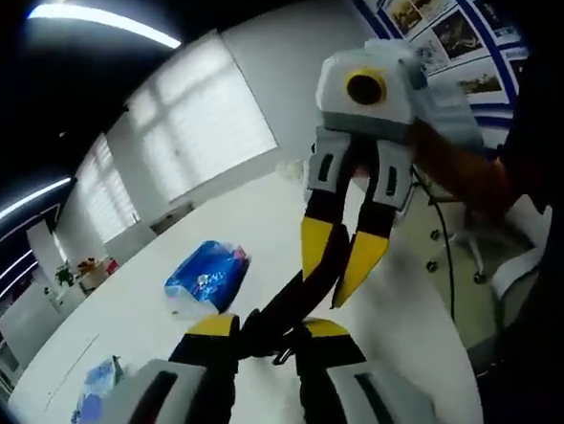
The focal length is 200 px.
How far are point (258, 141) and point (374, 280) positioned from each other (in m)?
2.151

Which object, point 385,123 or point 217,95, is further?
point 217,95

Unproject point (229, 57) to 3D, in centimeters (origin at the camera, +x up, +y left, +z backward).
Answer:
(177.5, 56.0, -176.4)

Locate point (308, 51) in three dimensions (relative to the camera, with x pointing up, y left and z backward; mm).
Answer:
(1715, -304, -1640)

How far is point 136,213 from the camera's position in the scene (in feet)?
8.618

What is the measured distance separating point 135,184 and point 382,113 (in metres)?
3.275

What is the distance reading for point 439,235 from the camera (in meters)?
1.110

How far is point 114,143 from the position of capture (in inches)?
88.47

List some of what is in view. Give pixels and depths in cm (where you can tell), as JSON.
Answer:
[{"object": "chair", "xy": [467, 238]}, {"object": "paler blue-white packet", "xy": [94, 388]}, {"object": "white table", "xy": [391, 310], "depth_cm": 13.1}, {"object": "blue packet", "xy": [204, 272], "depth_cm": 26.6}, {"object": "black cord", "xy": [278, 315]}]

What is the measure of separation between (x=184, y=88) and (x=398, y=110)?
8.712 ft

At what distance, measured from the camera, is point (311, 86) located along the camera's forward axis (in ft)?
5.910

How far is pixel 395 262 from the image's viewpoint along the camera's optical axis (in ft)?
0.583

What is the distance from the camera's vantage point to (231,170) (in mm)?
2261

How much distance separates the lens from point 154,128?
7.046 ft

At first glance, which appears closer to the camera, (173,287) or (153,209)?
(173,287)

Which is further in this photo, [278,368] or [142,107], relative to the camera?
[142,107]

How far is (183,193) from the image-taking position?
2.421 m

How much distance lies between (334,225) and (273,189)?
687 mm
